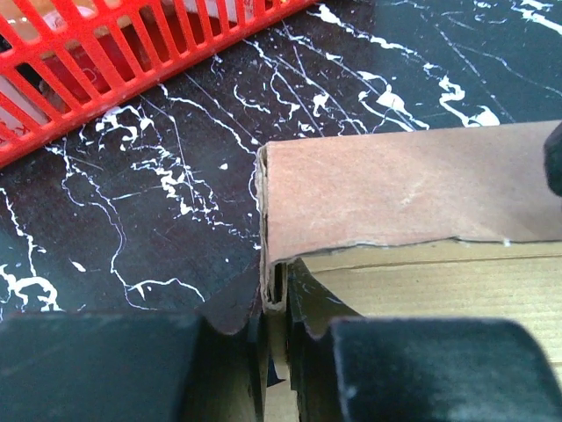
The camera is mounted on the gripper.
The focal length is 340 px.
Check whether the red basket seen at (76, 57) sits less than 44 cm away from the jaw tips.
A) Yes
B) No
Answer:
A)
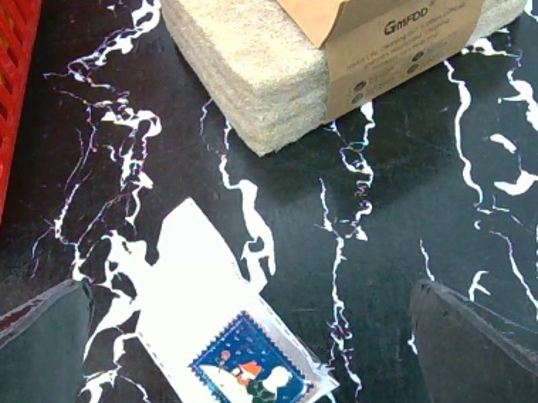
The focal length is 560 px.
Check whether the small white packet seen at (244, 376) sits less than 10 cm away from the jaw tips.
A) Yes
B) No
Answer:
A)
